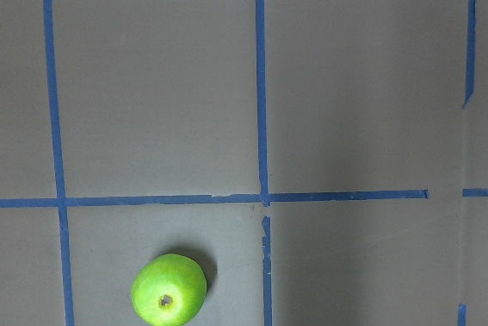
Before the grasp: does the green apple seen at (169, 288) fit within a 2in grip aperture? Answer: no
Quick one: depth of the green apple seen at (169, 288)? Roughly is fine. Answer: 42cm, roughly.
